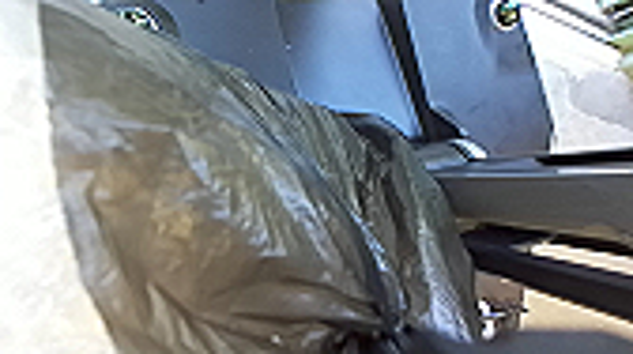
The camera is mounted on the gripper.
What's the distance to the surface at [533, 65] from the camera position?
57.0 centimetres.

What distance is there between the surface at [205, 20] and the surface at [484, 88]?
42.2 centimetres.

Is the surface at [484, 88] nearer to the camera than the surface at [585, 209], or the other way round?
The surface at [585, 209].

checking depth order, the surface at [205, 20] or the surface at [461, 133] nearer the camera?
The surface at [205, 20].

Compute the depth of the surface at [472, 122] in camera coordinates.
52.6 centimetres.

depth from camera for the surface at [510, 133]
54.8 centimetres.

